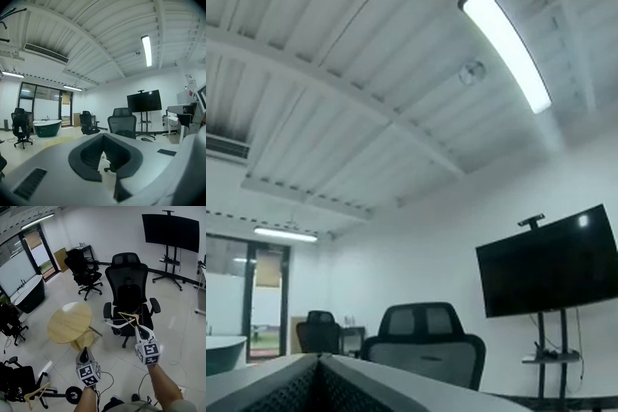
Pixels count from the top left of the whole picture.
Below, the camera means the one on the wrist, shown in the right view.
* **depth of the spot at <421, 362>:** 92 cm.
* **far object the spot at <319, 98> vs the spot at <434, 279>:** The spot at <434, 279>.
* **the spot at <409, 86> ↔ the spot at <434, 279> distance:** 275 cm.
